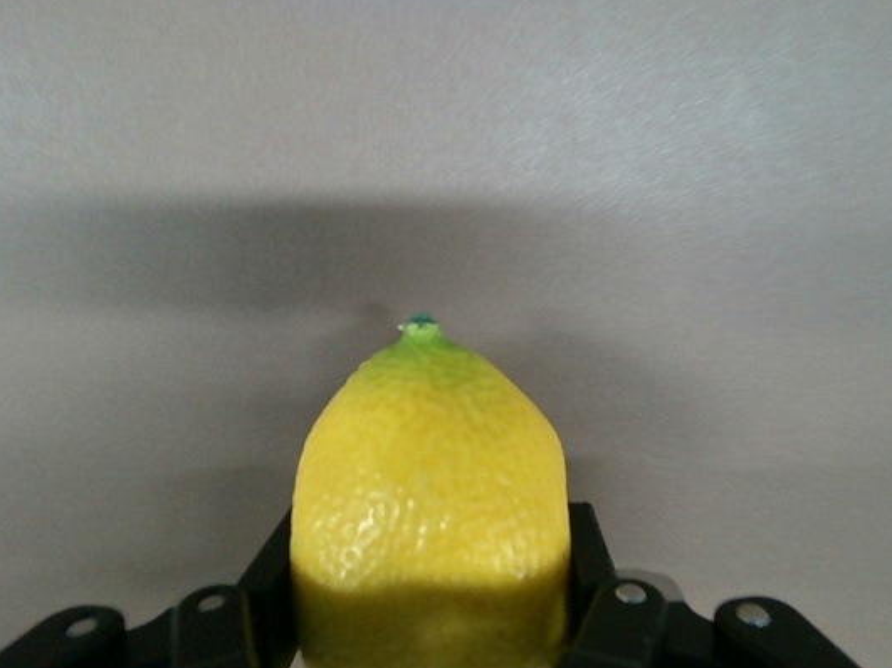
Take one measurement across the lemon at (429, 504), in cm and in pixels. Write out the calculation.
Real size ≈ 5.3 cm
Edge pixels: (294, 504), (565, 504)
Apparent size = 565 − 294 = 271 px
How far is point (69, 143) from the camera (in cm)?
16.9
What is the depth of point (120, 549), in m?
0.187
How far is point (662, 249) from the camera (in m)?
0.172
